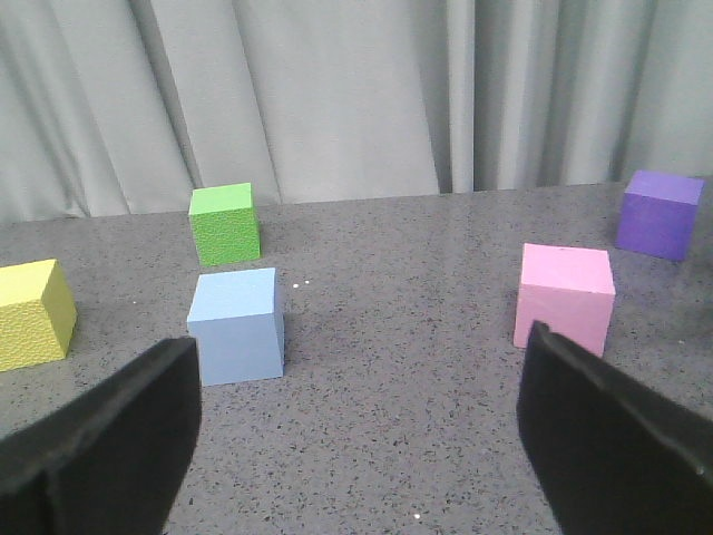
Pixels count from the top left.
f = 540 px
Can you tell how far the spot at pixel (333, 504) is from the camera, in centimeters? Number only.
31.8
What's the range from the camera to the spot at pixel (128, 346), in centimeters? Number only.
45.5
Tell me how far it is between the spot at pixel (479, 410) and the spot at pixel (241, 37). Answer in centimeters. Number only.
46.1
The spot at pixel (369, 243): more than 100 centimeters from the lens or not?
no
